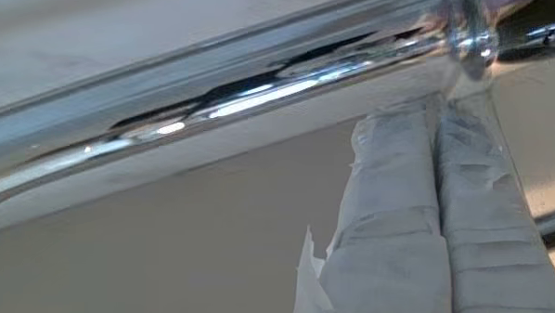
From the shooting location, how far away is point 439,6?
14.7 centimetres

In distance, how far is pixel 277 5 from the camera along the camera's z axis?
0.27 m

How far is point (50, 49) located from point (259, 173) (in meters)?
0.34

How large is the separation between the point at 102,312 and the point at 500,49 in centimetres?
52.6

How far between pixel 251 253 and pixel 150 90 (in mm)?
435

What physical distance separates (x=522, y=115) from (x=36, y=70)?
342mm

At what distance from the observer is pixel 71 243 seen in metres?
0.60

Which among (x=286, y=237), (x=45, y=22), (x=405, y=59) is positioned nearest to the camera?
(x=405, y=59)

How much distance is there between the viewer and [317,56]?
0.500ft

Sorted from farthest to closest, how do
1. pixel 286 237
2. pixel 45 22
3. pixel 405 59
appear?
pixel 286 237 → pixel 45 22 → pixel 405 59

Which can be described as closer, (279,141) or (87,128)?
(87,128)

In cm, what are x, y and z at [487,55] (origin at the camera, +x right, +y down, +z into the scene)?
(5.4, -2.6, 14.8)

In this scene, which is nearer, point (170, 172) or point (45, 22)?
point (45, 22)

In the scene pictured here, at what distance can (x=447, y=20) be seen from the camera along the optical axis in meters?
0.15

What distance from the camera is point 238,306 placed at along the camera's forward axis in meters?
0.58

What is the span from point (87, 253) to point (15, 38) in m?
0.39

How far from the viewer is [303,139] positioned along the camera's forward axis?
57.7 centimetres

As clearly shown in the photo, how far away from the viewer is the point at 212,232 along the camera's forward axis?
58.4 cm

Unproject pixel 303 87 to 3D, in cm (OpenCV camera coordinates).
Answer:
(0.7, -1.8, 15.5)

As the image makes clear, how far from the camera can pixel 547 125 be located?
40.7 centimetres

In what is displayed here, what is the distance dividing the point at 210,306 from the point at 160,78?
0.45 meters

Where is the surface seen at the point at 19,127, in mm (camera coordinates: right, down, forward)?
(-63, -7, 160)
